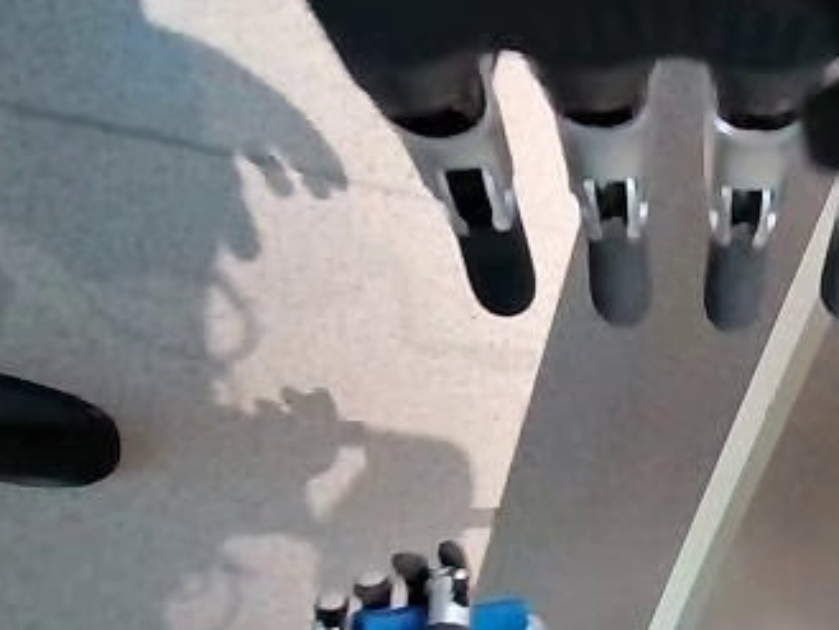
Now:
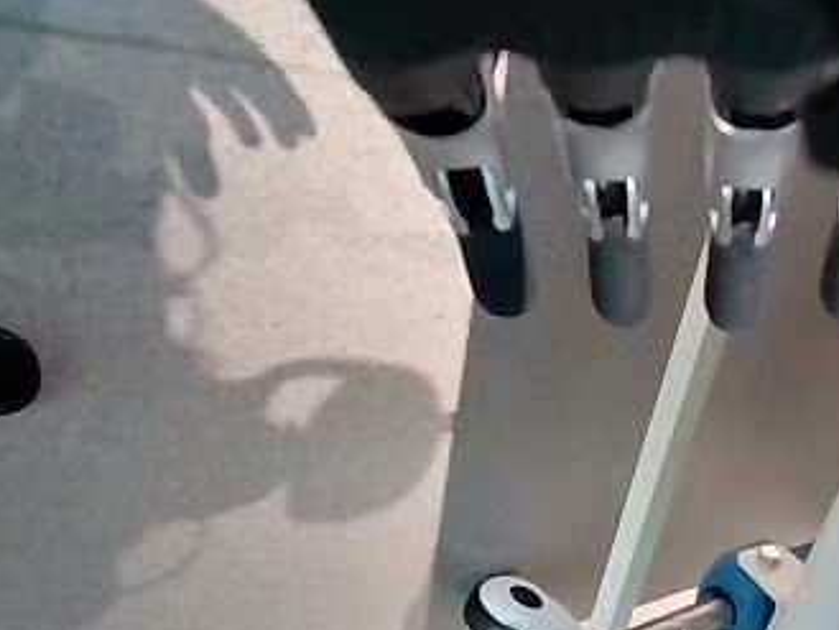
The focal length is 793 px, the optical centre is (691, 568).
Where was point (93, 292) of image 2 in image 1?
[180, 378]
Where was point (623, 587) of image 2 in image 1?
out of view
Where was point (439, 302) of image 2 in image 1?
[498, 405]
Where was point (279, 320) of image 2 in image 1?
[348, 415]
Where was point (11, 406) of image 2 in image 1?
[89, 479]
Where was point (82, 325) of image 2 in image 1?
[165, 407]
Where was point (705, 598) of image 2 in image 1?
out of view
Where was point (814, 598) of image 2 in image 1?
out of view
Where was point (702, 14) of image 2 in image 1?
on the gripper
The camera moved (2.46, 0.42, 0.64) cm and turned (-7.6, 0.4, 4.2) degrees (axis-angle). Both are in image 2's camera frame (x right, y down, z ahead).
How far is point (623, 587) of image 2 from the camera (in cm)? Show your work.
Match in image 1: out of view, so can't triangulate
Depth by eye ~ 75.5 cm
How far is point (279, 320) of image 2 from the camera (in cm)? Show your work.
Match in image 1: (348, 415)
Lens distortion: small
Without the rotation = (348, 415) rotated by (7.6, -0.4, -4.2) degrees = (315, 329)
Shift in x = 315 - 279 = 36 px
Pixels from centre = 315 - 691 = -376 px
Depth = (focal length * move right - pixels from centre * move ahead) / shift = (793 * 2.46 - (-376) * 0.64) / 36 = (1950.78 - (-240.64)) / 36 = 2191.42 / 36 = 60.9 cm
